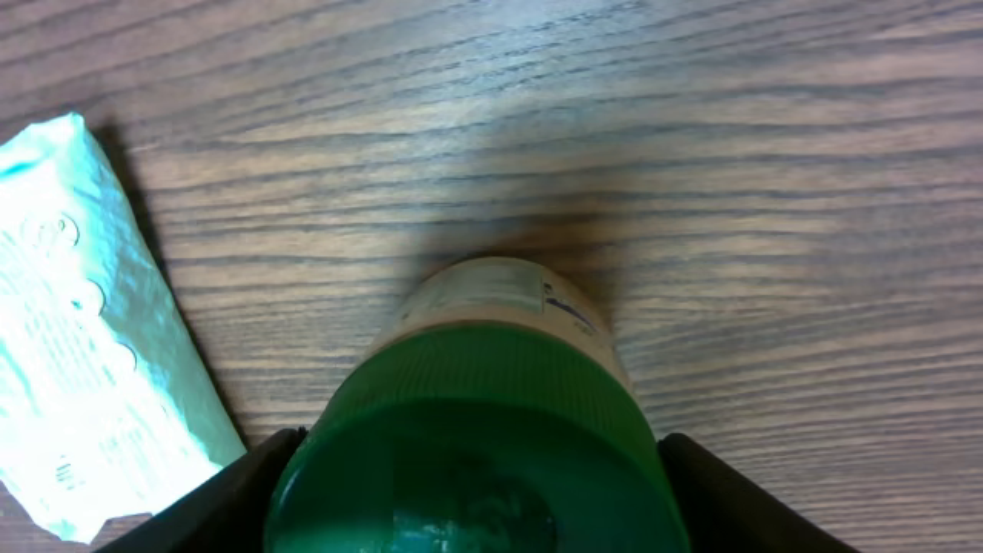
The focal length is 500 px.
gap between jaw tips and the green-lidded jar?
Distance is 1.1 inches.
